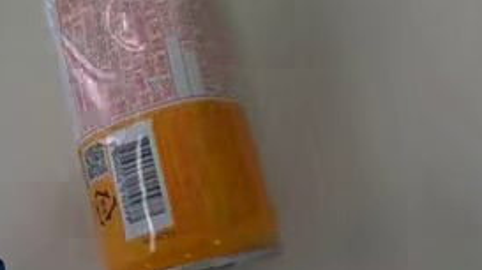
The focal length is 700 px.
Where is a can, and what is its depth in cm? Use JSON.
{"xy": [152, 78], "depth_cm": 19.5}
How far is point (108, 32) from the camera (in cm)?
20.2
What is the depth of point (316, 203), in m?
0.24
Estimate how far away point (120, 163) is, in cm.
19.2
